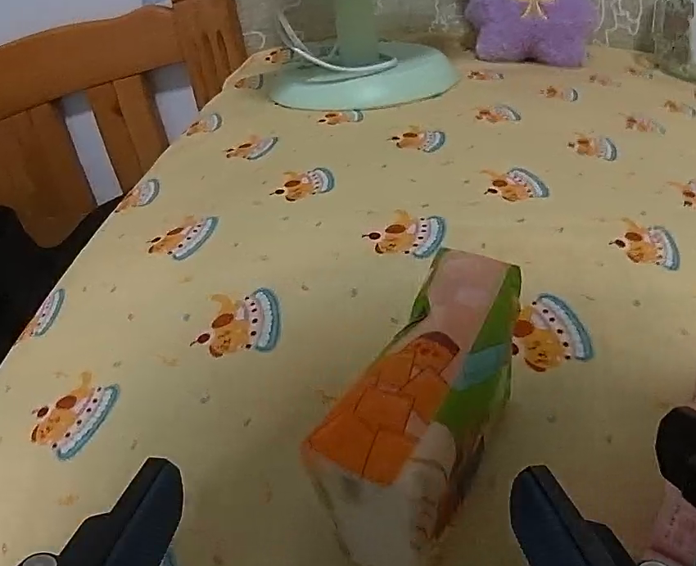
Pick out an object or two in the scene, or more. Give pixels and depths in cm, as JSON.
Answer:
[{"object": "orange-and-green soft tissue pack", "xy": [416, 423], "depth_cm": 8.9}, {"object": "yellow cartoon-print tablecloth", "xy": [502, 185], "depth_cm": 26.4}]

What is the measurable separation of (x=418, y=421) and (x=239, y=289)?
0.141 m

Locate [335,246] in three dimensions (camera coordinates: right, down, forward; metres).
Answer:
(-0.006, -0.017, 0.233)

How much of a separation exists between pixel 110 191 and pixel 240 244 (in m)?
0.589

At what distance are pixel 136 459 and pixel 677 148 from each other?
37.1 centimetres

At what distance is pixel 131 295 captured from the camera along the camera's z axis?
22.2 cm

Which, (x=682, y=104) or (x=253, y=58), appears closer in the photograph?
(x=682, y=104)

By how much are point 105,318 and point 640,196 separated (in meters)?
0.283

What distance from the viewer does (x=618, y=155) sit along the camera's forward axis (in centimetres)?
28.7

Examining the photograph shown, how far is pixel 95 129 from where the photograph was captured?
2.139 feet

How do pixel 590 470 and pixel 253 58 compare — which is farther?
pixel 253 58

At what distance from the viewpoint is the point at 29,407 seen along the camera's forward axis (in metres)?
0.172

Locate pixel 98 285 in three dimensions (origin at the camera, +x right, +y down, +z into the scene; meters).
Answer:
(-0.126, -0.001, 0.234)

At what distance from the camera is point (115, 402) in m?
0.172

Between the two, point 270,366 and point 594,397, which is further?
point 270,366

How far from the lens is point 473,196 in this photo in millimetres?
256

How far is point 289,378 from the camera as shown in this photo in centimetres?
17.2

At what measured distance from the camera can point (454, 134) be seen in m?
0.325
